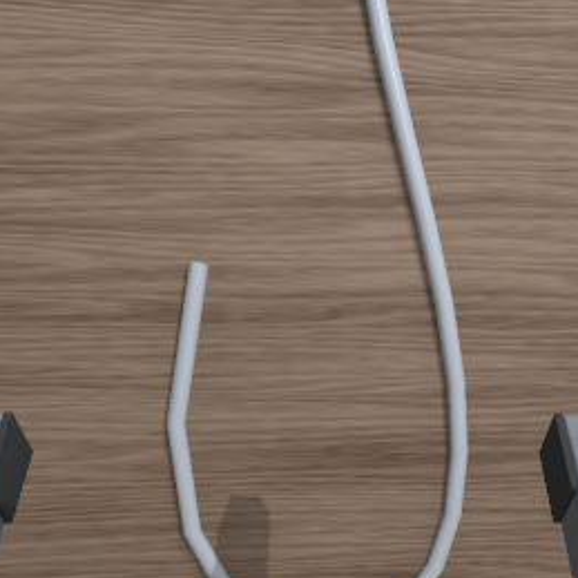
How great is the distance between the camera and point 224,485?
11.25 inches

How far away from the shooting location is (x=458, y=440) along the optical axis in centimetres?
28.3

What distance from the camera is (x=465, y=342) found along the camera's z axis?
0.286m

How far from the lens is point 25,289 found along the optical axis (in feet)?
0.898

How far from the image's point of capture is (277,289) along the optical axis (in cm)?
28.0

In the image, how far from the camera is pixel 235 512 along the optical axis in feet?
0.942

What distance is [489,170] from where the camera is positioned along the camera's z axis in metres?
0.280

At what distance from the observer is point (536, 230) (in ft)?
0.931
